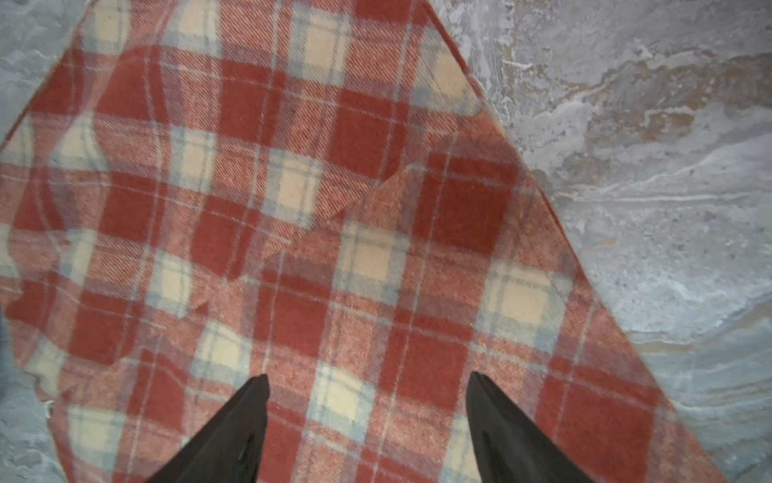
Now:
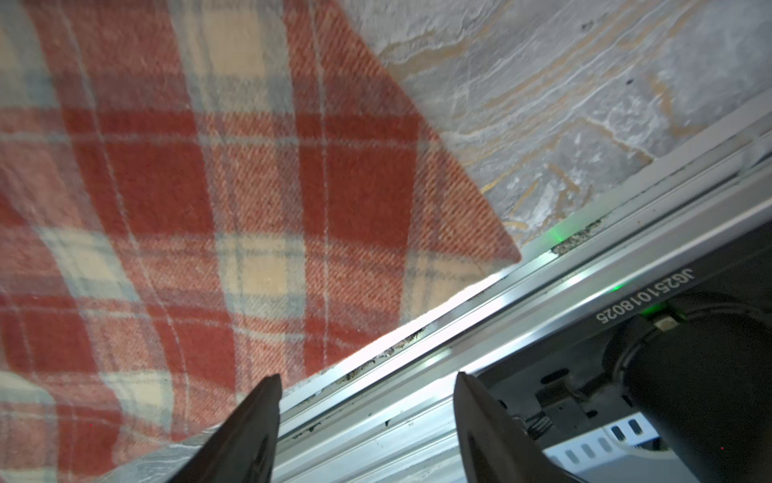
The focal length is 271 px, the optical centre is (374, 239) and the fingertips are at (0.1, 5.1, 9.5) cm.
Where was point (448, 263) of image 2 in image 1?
out of view
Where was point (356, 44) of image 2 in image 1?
[619, 334]
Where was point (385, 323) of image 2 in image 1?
out of view
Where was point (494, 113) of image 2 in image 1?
[714, 399]
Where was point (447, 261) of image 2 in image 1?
out of view
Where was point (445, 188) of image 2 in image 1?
[683, 455]
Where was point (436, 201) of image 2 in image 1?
[674, 462]
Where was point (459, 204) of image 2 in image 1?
[699, 474]
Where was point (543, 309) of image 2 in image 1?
out of view
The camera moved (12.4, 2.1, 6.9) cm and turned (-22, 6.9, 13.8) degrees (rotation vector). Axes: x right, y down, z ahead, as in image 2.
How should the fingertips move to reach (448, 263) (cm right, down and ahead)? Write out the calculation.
Same point in image 1: out of view, so can't triangulate
Depth by eye ≈ 12.5 cm
Right of the camera = (x − centre x) × depth ÷ focal length = (448 − 374) × 12.5 ÷ 271 = 3.4 cm
Down from the camera = (y − centre y) × depth ÷ focal length = (263 − 239) × 12.5 ÷ 271 = 1.1 cm
Offset = (right, down, depth) − fingertips = (3.4, 1.1, 12.5) − (0.1, 5.1, 9.5) = (3.3, -4.0, 3.0) cm
Between the fingers? no
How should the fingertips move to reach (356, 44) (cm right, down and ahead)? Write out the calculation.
Same point in image 1: (619, 334)
Lens distortion: small
Corrected for the turn = (619, 334) rotated by (22, -6.9, -13.8) degrees = (564, 173)
Disparity in x = 564 − 356 = 208 px
Pixels from centre = 564 − 374 = 190 px
Depth = (focal length × move right − pixels from centre × move ahead) ÷ disparity = (271 × 12.4 − 190 × 6.9) ÷ 208 = (3360.4 − 1311) ÷ 208 = 2049.4 ÷ 208 = 9.9 cm
Right of the camera ≈ -0.6 cm
Down from the camera ≈ -6.6 cm
Offset = (right, down, depth) − fingertips = (-0.6, -6.6, 9.9) − (0.1, 5.1, 9.5) = (-0.7, -11.7, 0.4) cm
Between the fingers? no
